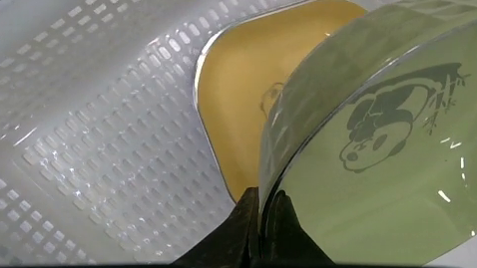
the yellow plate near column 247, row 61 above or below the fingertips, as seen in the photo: above
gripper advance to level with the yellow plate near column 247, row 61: 13.3cm
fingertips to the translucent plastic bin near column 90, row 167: 19.7cm
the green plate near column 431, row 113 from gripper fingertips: 8.9cm
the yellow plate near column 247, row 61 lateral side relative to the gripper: left
